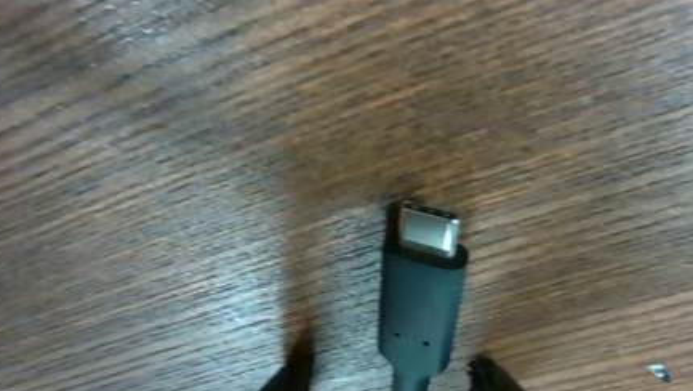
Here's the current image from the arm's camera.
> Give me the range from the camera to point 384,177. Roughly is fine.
7 centimeters
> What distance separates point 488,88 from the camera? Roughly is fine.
6 centimeters
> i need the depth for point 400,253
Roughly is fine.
8 centimeters
